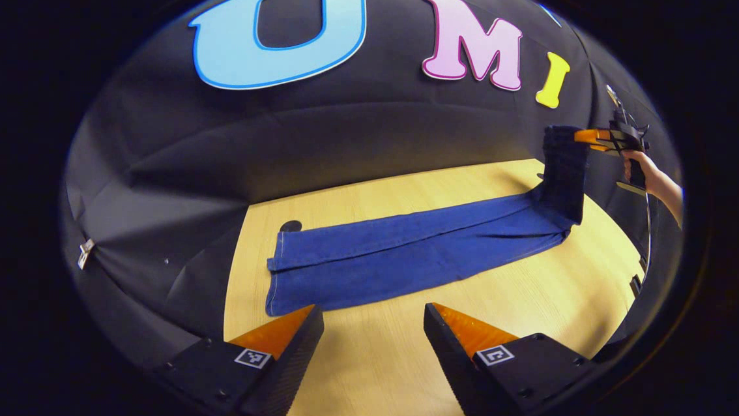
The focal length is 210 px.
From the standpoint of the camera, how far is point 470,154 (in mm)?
545

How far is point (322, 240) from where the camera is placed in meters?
0.389

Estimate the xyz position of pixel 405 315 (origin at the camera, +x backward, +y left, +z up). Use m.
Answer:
(-0.264, -0.052, -0.177)

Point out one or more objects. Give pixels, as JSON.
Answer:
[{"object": "wooden table", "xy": [541, 296]}]

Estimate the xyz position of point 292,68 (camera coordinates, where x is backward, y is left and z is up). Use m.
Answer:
(-0.240, 0.121, 0.251)

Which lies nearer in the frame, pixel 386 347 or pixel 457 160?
pixel 386 347

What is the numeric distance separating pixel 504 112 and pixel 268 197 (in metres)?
0.684

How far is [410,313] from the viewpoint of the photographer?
0.868 feet

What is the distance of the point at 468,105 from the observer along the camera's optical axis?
0.396 metres

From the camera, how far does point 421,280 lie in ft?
1.010

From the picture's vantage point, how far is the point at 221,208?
427 mm

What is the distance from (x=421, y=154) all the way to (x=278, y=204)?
0.385 meters

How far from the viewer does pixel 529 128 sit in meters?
0.503

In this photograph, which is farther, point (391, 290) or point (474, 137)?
point (474, 137)

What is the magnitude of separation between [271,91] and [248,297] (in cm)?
40.0

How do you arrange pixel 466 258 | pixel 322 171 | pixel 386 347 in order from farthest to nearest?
pixel 322 171, pixel 466 258, pixel 386 347

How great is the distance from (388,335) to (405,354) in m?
0.041

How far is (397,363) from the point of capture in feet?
0.661
